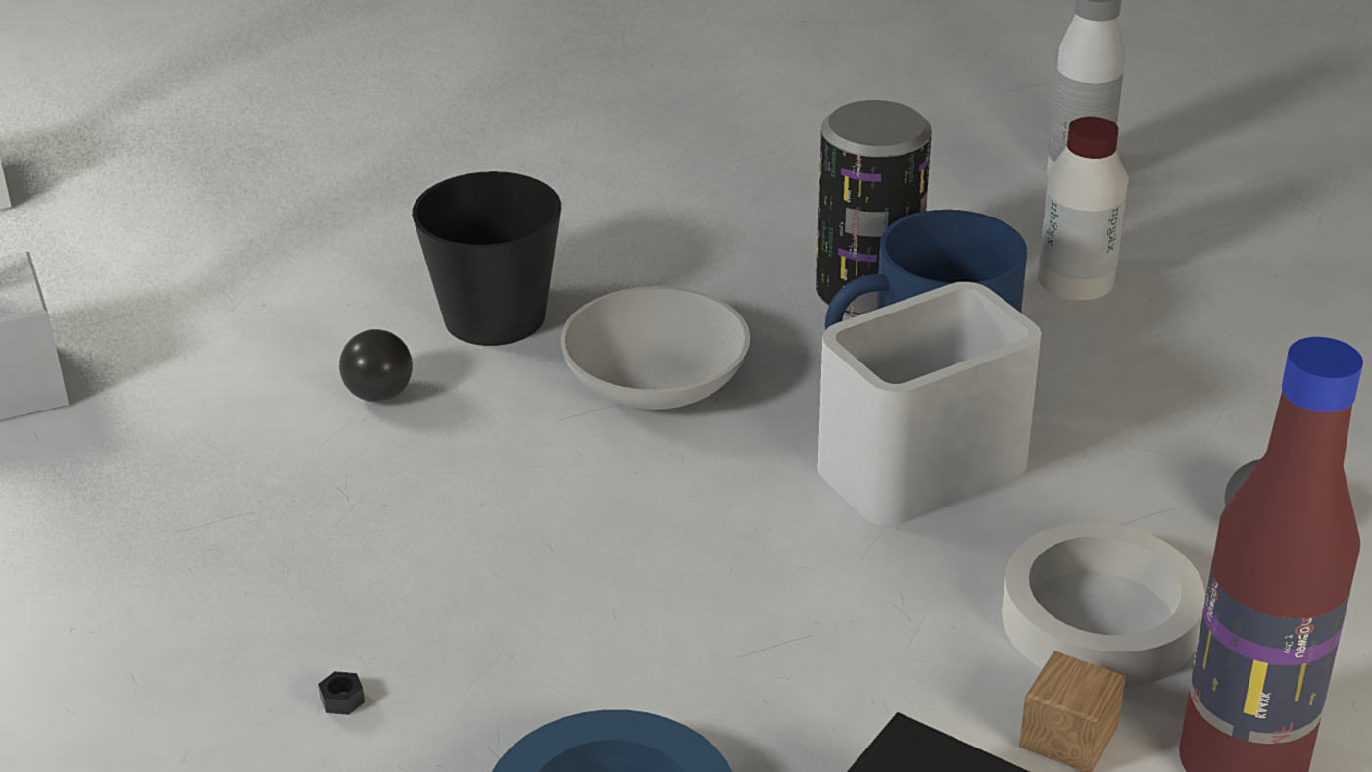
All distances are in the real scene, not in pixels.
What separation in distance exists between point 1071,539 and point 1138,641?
81mm

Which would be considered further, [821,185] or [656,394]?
[821,185]

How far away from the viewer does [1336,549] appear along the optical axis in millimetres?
887

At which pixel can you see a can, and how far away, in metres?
(866, 189), 1.242 metres

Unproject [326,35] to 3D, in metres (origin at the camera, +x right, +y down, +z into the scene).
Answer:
(-0.280, -0.273, 1.631)

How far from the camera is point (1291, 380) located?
2.814 ft

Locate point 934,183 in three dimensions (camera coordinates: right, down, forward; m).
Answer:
(0.170, -0.139, 1.435)

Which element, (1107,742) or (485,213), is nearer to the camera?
(1107,742)

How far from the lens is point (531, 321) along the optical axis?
50.40 inches

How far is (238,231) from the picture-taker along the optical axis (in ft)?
4.567

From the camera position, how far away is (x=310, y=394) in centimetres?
124.0

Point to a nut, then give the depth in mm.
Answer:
(341, 686), 1031 mm

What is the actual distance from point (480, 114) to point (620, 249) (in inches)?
8.52

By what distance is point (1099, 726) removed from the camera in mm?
966

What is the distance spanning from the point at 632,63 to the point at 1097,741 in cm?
77.5

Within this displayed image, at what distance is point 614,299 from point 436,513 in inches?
7.73

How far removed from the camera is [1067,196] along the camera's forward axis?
1278mm

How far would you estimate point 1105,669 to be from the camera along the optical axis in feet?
3.246

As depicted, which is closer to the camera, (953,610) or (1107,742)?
(1107,742)
